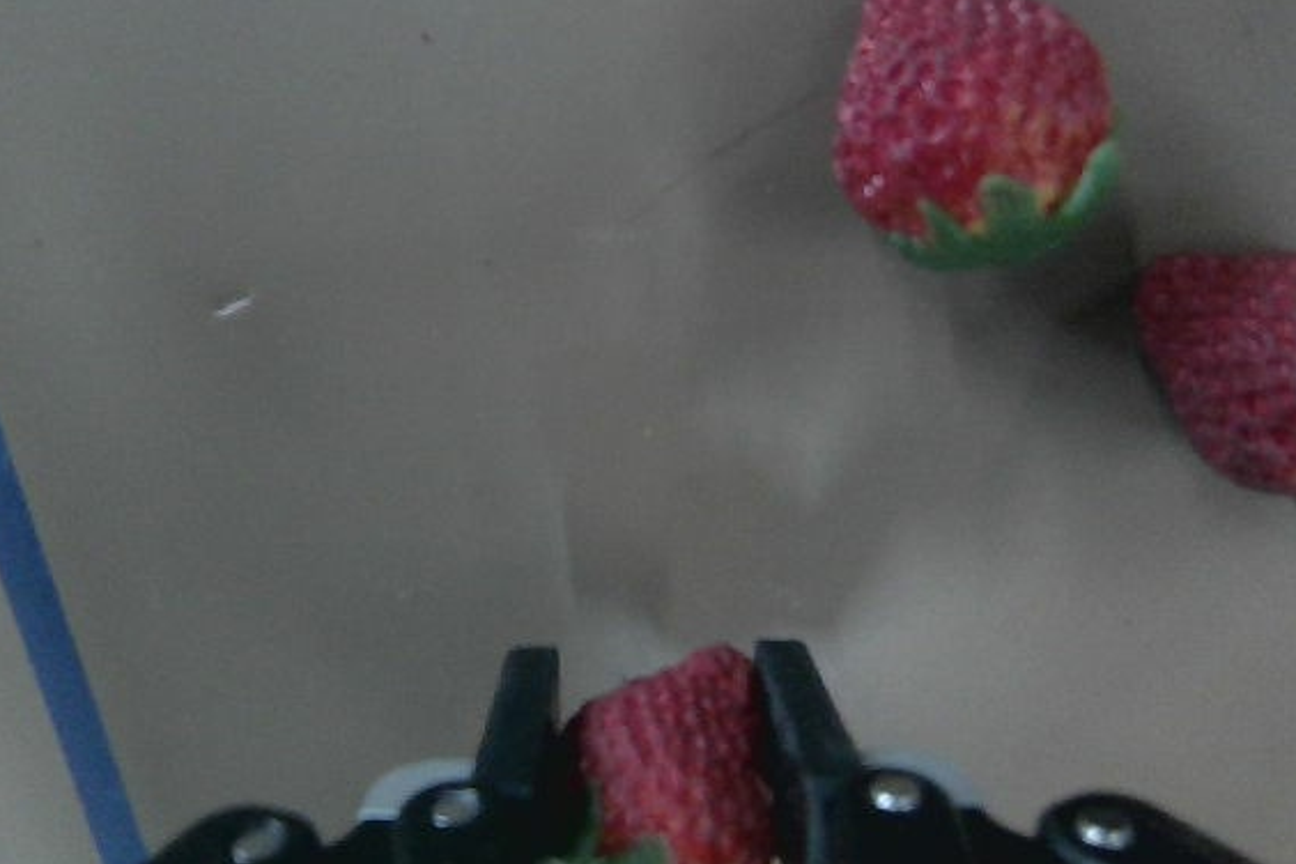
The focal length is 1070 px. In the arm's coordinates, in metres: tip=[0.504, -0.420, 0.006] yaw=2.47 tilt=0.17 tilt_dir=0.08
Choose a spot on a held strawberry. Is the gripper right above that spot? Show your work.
Held strawberry: at (681, 800)
Spot straight below the gripper: (651, 709)
Gap right in the picture ≈ 0.006 m
Gap up in the picture ≈ 0.006 m, ignoring height (the point only appears below the landing spot because of the viewpoint)
Picture right, in the arm's axes = (cos(yaw), sin(yaw)) = (cos(2.47), sin(2.47)) = (-0.783, 0.622)
Picture up, in the arm's axes = (-sin(yaw), cos(yaw)) = (-0.622, -0.783)
Move = gap right * picture right + gap up * picture up = 0.006 * (-0.783, 0.622) + 0.006 * (-0.622, -0.783) = (-0.008, -0.001) m
Goal = tip + move = (0.504, -0.420) + (-0.008, -0.001) = (0.496, -0.421) m
Distance to move = sqrt((-0.008)^2 + (-0.001)^2) = 0.008 m
Lined up (within 0.02 m)? 0.008 < 0.02, so yes
